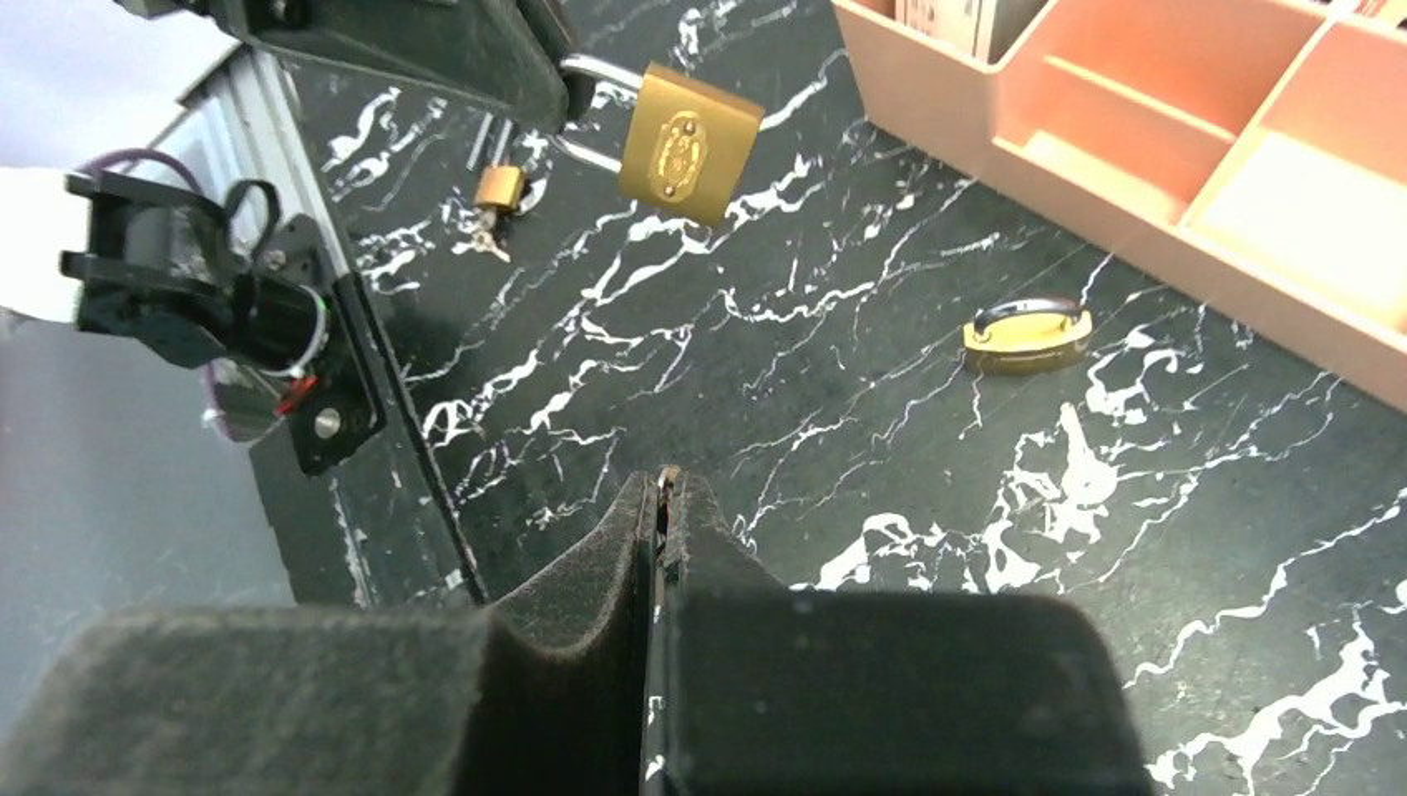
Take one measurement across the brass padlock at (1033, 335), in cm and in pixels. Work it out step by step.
Actual span ≈ 4.7 cm
Opposite edges: (965, 339), (1090, 332)
Span in pixels = sqrt((1090 - 965)^2 + (339 - 332)^2) = 125 px
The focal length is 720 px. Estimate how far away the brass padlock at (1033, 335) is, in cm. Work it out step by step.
Distance = focal length * actual span / span in pixels = 720 * 4.7 / 125 = 27.1 cm
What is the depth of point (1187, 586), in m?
0.280
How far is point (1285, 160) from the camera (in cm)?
27.4
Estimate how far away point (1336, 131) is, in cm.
25.8
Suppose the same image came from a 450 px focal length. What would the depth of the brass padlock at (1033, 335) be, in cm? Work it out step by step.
Distance = focal length * actual span / span in pixels = 450 * 4.7 / 125 = 16.9 cm
